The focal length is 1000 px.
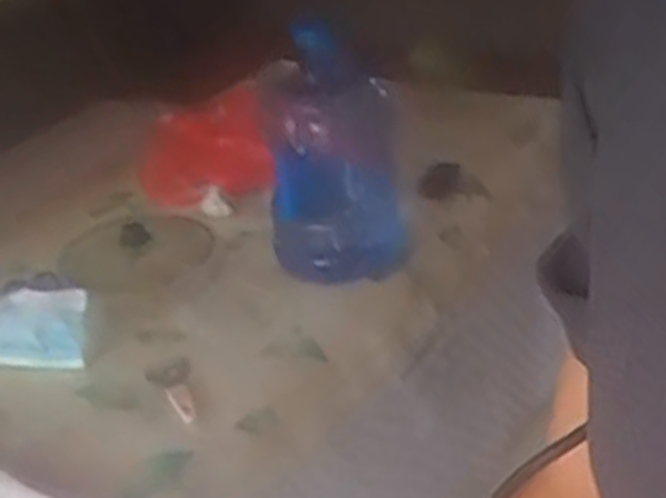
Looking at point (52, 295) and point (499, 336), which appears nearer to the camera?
point (52, 295)

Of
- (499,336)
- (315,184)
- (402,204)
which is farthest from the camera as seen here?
(499,336)

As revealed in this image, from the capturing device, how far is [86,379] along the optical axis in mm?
1405

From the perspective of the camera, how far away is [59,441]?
4.162 ft

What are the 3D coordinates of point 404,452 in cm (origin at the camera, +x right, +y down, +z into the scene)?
(11.6, 33.2, 161.4)

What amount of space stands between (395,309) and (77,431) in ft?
1.71

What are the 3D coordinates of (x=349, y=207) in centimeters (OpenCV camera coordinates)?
(2.4, -6.2, 151.2)

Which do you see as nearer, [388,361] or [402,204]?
[388,361]

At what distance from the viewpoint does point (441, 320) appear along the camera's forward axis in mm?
1698

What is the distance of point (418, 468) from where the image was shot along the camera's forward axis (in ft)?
5.40

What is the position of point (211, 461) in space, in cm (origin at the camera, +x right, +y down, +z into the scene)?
(-15.0, 26.2, 122.8)

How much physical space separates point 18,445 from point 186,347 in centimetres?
28.7

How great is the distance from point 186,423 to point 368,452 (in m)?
0.37

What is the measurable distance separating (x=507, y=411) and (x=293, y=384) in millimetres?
622

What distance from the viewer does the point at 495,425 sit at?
1.81 m

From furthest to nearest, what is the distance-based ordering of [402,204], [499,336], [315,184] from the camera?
[499,336] → [402,204] → [315,184]

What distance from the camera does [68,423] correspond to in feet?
4.29

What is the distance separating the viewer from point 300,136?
1.44 meters

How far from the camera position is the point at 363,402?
148.3cm

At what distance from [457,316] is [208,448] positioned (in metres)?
0.65

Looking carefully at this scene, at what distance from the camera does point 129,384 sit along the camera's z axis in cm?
138.2

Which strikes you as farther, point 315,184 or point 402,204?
point 402,204

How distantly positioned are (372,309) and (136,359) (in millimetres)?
354
